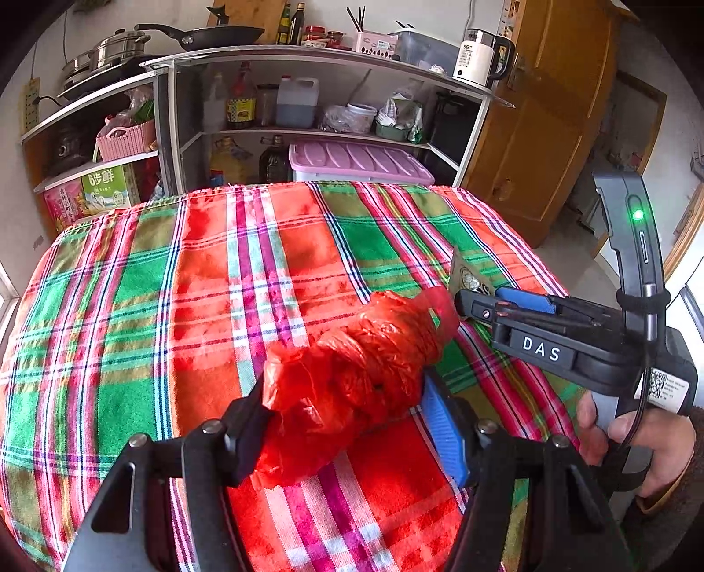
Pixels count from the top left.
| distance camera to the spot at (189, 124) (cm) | 66.0 |
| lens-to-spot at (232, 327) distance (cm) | 14.5 |
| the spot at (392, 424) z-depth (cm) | 12.4 |
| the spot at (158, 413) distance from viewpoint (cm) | 10.3 |
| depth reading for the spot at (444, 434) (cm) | 7.9 |
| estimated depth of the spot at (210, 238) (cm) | 19.0 |
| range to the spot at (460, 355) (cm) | 16.3 |
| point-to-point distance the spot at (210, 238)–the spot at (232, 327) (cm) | 9.0 |
